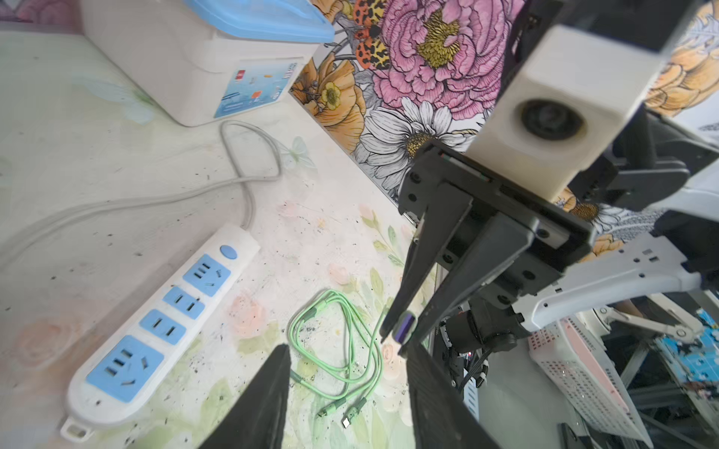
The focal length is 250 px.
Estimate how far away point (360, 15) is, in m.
0.582
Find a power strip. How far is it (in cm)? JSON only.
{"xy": [113, 384], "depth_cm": 18.7}
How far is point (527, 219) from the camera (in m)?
0.126
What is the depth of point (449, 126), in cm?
61.3
